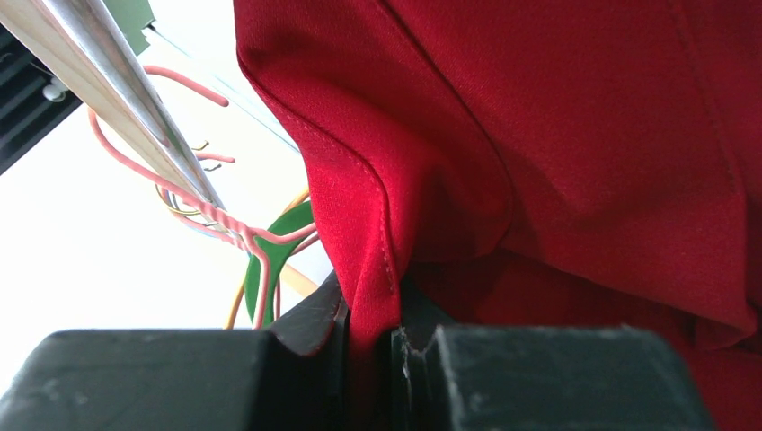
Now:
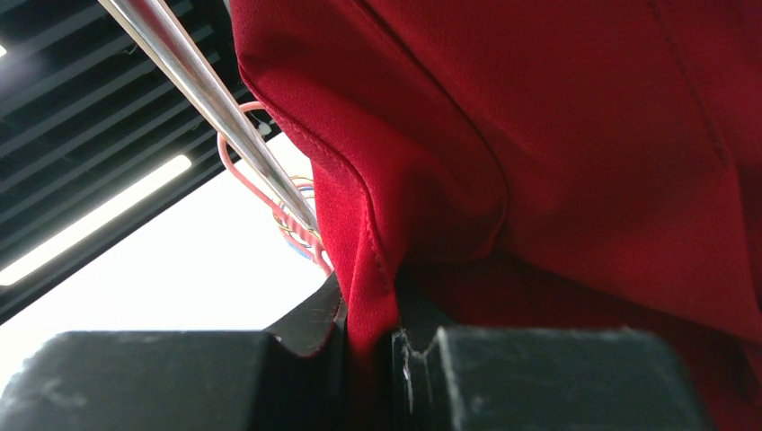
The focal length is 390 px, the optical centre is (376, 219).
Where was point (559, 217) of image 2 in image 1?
[510, 178]
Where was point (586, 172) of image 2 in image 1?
[539, 131]
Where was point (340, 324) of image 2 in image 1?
on the gripper
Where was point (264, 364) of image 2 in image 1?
on the gripper
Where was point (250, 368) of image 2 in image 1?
on the gripper
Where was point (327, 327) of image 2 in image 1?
on the gripper
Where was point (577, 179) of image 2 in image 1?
[531, 139]
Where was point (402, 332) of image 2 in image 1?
on the gripper
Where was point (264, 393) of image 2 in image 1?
on the gripper
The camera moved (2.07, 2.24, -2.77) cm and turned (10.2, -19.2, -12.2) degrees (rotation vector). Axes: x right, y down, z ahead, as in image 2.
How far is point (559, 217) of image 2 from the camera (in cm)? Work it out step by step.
In image 1: (510, 178)
Lens distortion: small
Corrected for the turn = (510, 178) rotated by (-10.2, 19.2, 12.2) degrees = (682, 298)
Parallax in x = 682 - 559 = 123 px
Pixels from centre = 682 - 376 = 306 px
Depth = (focal length × move right - pixels from centre × move ahead) / parallax = (390 × 2.07 - 306 × (-2.77)) / 123 = (807.3 - (-847.62)) / 123 = 1654.92 / 123 = 13.5 cm
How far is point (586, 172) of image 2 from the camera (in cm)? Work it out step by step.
In image 1: (539, 131)
Lens distortion: small
Corrected for the turn = (539, 131) rotated by (-10.2, 19.2, 12.2) degrees = (732, 250)
Parallax in x = 732 - 586 = 146 px
Pixels from centre = 732 - 376 = 356 px
Depth = (focal length × move right - pixels from centre × move ahead) / parallax = (390 × 2.07 - 356 × (-2.77)) / 146 = (807.3 - (-986.12)) / 146 = 1793.42 / 146 = 12.3 cm
